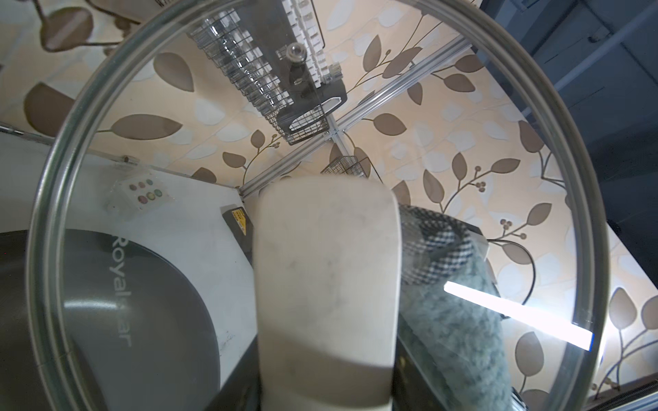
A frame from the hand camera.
**Question:** The point at 483,226 and the point at 107,15: which is further from the camera?
**Answer:** The point at 483,226.

**Question:** i need the depth for the point at 382,391
I need it in inches.
**Answer:** 2.7 in.

**Question:** Which is further off, the point at 388,306 or the point at 313,118?
**Answer:** The point at 313,118.

**Question:** From the camera, how far is the point at 264,91? I need it in inches.
**Answer:** 12.0 in.

